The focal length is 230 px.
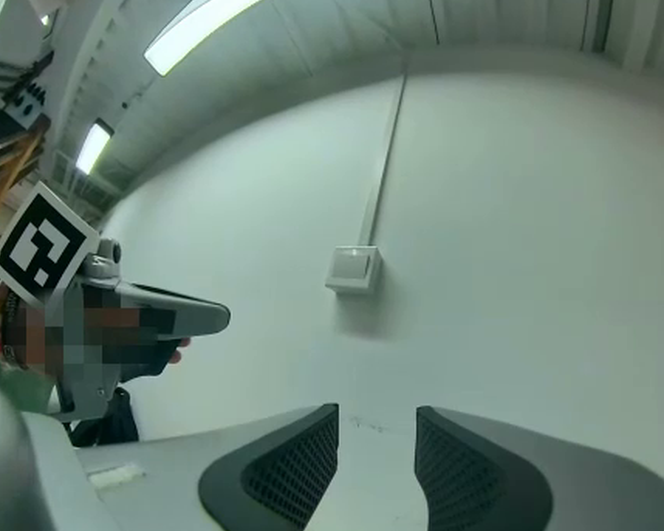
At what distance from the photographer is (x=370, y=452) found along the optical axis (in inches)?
11.78

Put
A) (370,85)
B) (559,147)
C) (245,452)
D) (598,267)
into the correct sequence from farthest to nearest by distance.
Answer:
(370,85)
(559,147)
(598,267)
(245,452)

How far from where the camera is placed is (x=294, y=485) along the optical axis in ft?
0.23

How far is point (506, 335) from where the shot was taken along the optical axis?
282 mm

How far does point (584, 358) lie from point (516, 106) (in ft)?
2.18

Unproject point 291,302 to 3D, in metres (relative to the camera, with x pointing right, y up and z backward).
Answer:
(-0.086, -0.078, -0.498)

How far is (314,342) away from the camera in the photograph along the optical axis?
0.43 metres

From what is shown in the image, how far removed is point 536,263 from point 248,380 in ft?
1.99

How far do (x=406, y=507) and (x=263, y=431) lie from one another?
36.5 cm

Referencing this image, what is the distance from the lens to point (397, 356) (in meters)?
0.35

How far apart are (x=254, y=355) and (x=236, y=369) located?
0.211 ft

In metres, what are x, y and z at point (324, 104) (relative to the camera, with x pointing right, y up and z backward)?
(-0.052, 0.646, -0.870)

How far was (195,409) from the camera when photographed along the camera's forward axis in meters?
0.51

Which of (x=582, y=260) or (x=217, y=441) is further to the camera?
(x=582, y=260)

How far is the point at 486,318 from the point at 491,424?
30.3cm

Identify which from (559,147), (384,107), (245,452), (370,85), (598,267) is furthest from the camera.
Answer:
(370,85)

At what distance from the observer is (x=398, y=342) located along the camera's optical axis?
0.36 metres

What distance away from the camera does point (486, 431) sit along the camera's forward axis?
0.200ft

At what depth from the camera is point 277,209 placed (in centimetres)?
66.2

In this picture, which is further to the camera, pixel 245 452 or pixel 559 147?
pixel 559 147

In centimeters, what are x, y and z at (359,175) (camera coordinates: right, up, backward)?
(6.4, 22.6, -57.4)

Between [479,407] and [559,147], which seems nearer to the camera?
[479,407]

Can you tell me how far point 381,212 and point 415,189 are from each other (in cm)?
9.2
